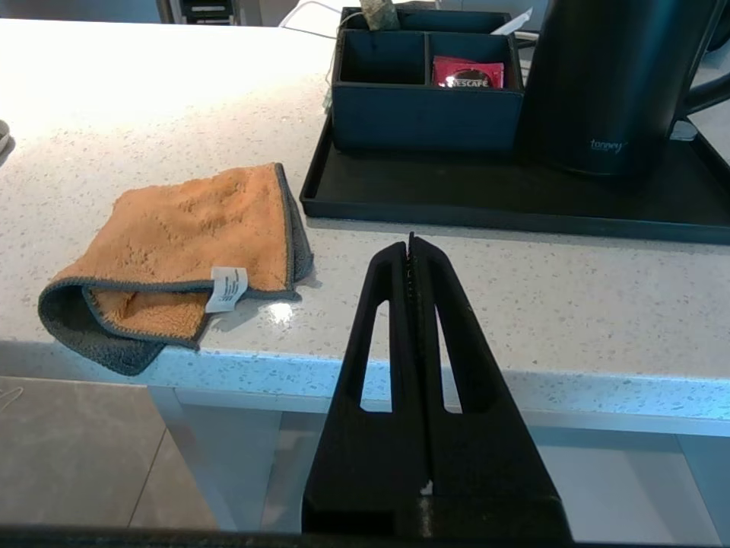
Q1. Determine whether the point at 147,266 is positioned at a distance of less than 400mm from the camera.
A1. Yes.

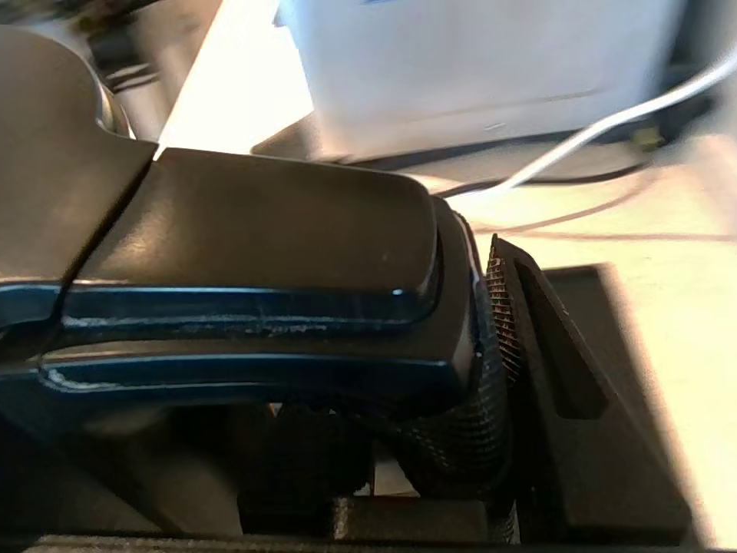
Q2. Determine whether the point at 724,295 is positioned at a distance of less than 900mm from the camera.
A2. Yes.

